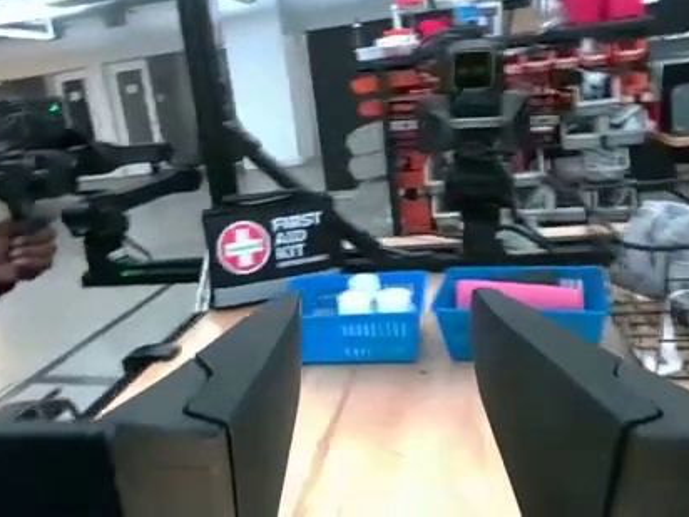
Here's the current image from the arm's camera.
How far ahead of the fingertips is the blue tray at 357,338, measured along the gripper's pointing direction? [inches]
13.4 in
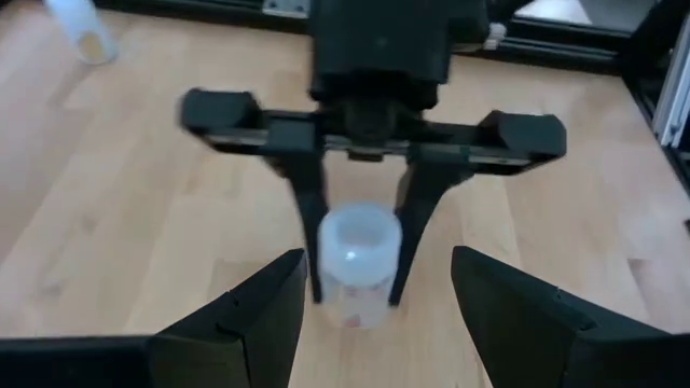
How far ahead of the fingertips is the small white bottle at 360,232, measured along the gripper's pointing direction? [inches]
1.4 in
